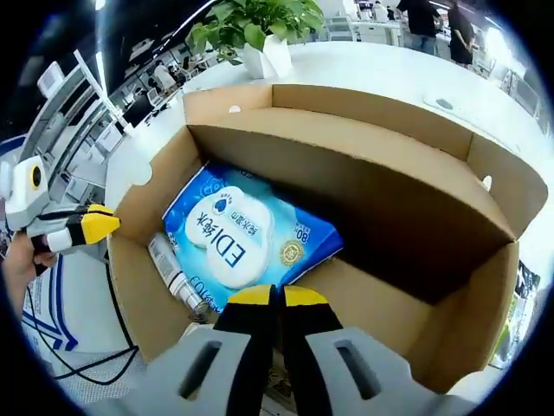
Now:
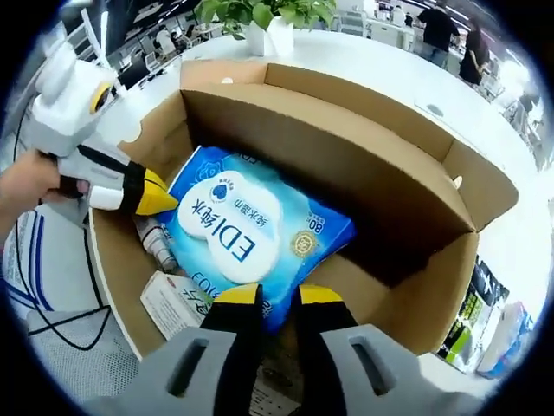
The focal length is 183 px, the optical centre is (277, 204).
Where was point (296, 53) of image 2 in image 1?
[295, 69]
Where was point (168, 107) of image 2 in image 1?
[176, 145]
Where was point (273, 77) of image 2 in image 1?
[278, 99]
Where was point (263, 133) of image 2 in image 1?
[282, 163]
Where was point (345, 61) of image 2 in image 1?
[345, 70]
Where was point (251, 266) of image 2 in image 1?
moved
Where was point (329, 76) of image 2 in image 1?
[335, 89]
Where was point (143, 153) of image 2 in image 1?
[157, 194]
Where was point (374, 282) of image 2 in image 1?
[413, 299]
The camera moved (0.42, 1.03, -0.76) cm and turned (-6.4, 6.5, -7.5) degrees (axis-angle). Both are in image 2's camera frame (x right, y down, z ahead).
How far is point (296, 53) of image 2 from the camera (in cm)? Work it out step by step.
Same point in image 1: (295, 69)
Lens distortion: too large to triangulate
Depth ≈ 39.0 cm
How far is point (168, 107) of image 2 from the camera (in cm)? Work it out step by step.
Same point in image 1: (176, 145)
Lens distortion: too large to triangulate
Depth ≈ 16.4 cm
